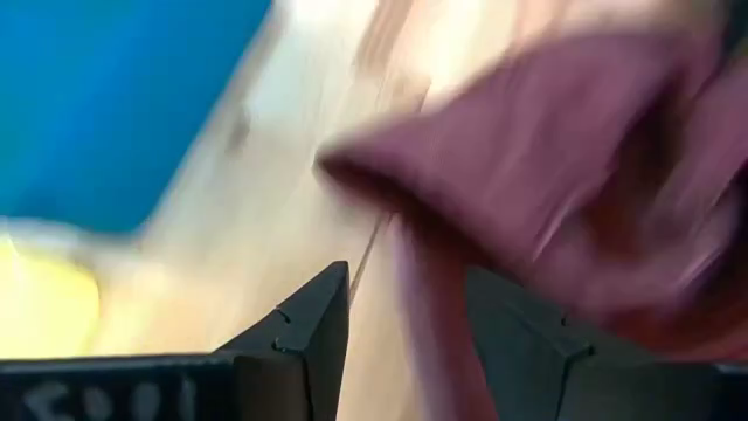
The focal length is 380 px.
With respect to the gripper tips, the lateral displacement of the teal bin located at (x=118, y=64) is 0.16 m left.
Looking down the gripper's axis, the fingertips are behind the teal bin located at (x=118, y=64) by 0.14 m.
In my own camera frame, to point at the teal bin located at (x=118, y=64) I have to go up.
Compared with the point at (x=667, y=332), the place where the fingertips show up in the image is higher.
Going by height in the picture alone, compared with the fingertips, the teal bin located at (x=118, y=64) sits higher.
